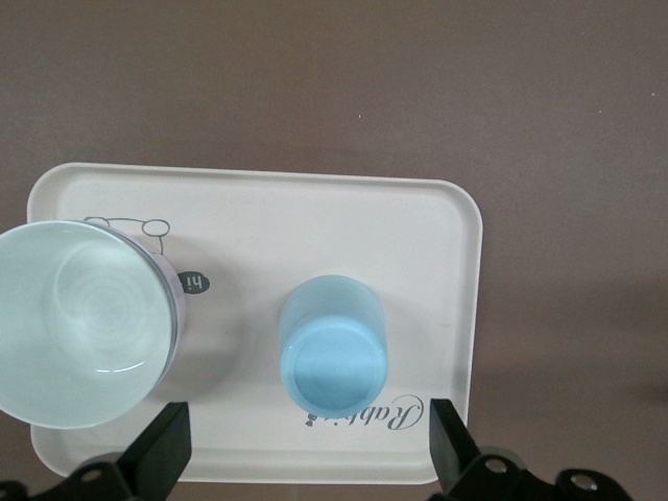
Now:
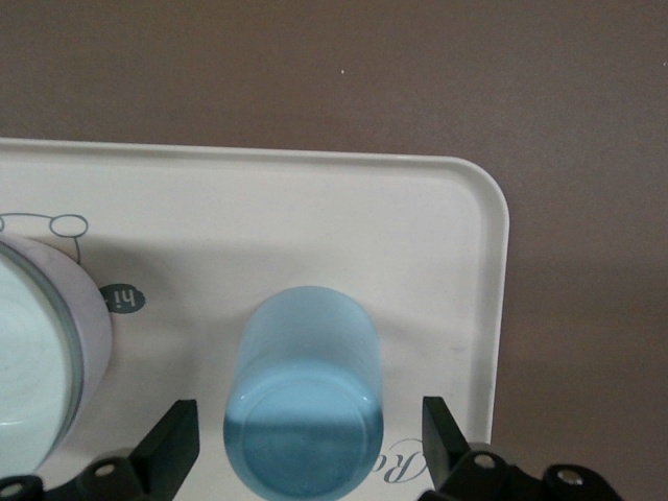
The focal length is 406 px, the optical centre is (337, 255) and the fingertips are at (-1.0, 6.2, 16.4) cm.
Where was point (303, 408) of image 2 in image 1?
[335, 349]
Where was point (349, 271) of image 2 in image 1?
[362, 265]
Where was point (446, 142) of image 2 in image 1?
[435, 168]
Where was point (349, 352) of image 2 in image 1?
[365, 315]
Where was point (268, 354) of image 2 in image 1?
[310, 314]
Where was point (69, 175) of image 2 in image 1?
[157, 191]
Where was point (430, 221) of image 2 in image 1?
[423, 228]
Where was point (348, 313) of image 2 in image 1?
[362, 293]
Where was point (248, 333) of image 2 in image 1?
[289, 306]
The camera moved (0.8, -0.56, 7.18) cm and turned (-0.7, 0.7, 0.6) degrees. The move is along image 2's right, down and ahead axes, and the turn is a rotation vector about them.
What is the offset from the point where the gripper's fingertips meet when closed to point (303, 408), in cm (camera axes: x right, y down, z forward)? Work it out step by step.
In image 1: (335, 349)
Lens distortion: small
Without the rotation = (335, 349) rotated by (0.7, -0.7, -0.6) degrees = (331, 344)
Shift in y = 344 - 408 = -64 px
Pixels from centre = 344 - 255 = 89 px
Depth = (focal length * move down - pixels from centre * move ahead) / shift = (406 * (-0.56) - 89 * 7.18) / (-64) = (-227.36 - 639.02) / (-64) = -866.38 / (-64) = 13.5 cm
Right of the camera = (x - centre x) * depth / focal length = (303 - 337) * 13.5 / 406 = -1.1 cm
Down from the camera = (y - centre y) * depth / focal length = (408 - 255) * 13.5 / 406 = 5.1 cm
From the fingertips = (right, down, depth) - fingertips = (-1.1, 5.1, 13.5) - (-1.0, 6.2, 16.4) = (-0.1, -1.1, -2.9) cm
Between the fingers? maybe
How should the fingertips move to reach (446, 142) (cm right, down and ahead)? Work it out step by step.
In image 1: (435, 168)
Lens distortion: small
Without the rotation = (435, 168) rotated by (0.7, -0.7, -0.6) degrees = (429, 162)
Shift in y = 162 - 142 = 20 px
Pixels from centre = 162 - 255 = -93 px
Depth = (focal length * move down - pixels from centre * move ahead) / shift = (406 * (-0.56) - (-93) * 7.18) / 20 = (-227.36 - (-667.74)) / 20 = 440.38 / 20 = 22.0 cm
Right of the camera = (x - centre x) * depth / focal length = (446 - 337) * 22.0 / 406 = 5.9 cm
Down from the camera = (y - centre y) * depth / focal length = (142 - 255) * 22.0 / 406 = -6.1 cm
From the fingertips = (right, down, depth) - fingertips = (5.9, -6.1, 22.0) - (-1.0, 6.2, 16.4) = (6.9, -12.3, 5.6) cm
Between the fingers? no
